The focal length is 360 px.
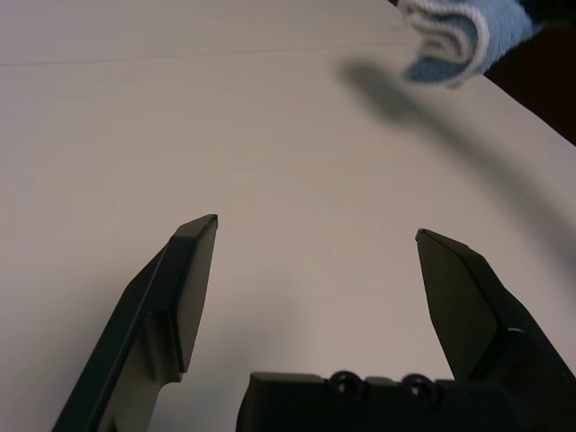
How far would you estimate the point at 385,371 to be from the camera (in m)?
0.225

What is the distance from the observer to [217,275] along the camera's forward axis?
240 millimetres
